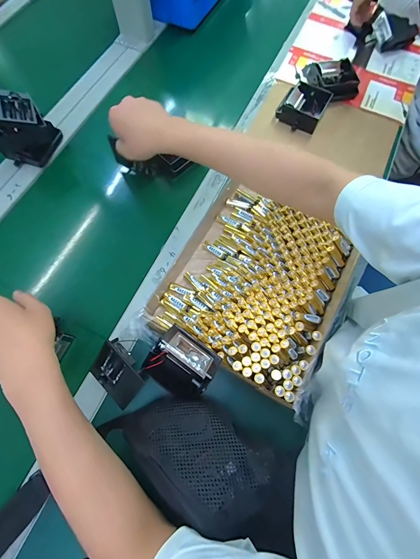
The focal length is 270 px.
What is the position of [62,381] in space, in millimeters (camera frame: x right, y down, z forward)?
(-173, 119, 317)

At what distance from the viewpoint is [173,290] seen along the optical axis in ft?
1.50

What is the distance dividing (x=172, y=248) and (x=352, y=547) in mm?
427

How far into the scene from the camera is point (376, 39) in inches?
27.57

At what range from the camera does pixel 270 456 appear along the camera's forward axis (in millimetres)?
340

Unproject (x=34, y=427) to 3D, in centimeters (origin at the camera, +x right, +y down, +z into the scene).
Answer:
(-19.1, 16.1, 29.5)

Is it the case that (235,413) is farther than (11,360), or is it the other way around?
(235,413)

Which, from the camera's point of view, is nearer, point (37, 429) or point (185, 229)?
point (37, 429)

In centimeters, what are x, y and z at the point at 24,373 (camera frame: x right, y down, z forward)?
(-19.8, 10.1, 28.9)

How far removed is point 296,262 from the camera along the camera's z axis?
1.492 ft

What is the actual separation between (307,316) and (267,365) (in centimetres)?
10.3

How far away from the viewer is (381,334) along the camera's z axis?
0.28 m

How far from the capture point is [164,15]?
67.8 cm

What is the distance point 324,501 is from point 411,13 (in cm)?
73.6

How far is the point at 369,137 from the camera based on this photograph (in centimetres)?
59.9

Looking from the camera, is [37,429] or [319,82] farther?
[319,82]

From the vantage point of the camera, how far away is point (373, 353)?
0.903ft

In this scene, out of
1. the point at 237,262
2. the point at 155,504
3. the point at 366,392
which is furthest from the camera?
the point at 237,262

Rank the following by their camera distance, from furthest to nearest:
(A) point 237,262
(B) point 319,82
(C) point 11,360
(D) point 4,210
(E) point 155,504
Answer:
(B) point 319,82, (D) point 4,210, (A) point 237,262, (E) point 155,504, (C) point 11,360

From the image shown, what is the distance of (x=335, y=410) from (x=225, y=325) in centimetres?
18.1

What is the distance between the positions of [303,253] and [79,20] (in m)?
1.14

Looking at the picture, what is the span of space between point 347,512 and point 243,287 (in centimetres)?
28.9

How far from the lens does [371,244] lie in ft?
1.05
